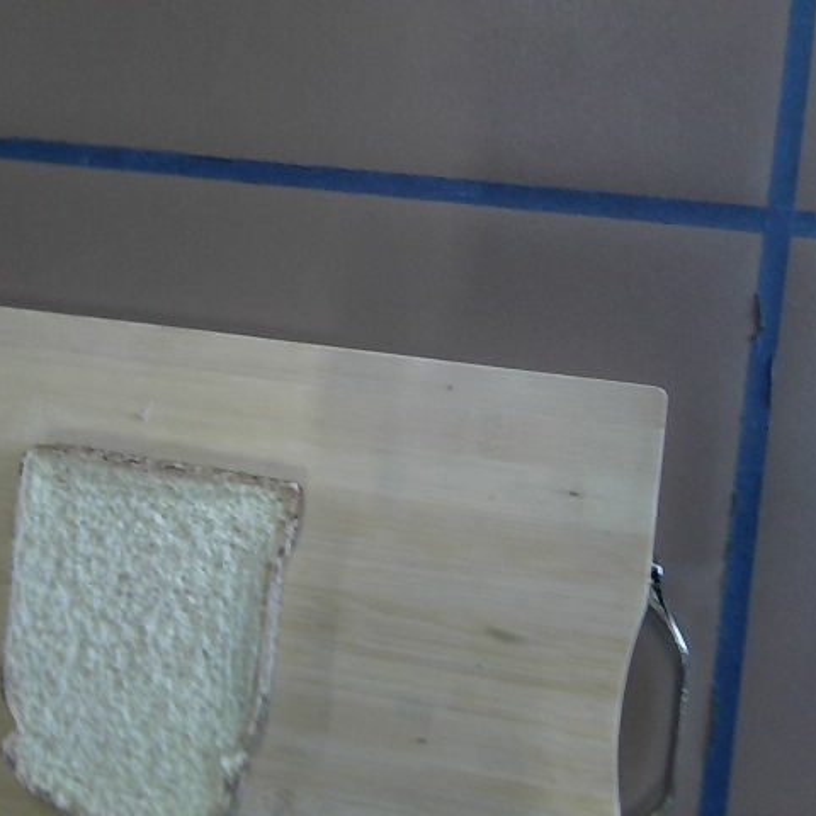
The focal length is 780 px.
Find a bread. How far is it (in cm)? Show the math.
Location: (150, 561)
Opposite edges: (9, 620), (273, 662)
Size in pixels = sqrt((273 - 9)^2 + (662 - 620)^2) = 267 px
Actual size ≈ 10.8 cm
Distance = focal length * actual size / size in pixels = 780 * 10.8 / 267 = 31.6 cm
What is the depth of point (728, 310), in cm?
30.4
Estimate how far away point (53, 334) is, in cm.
32.6
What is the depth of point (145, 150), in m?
0.337
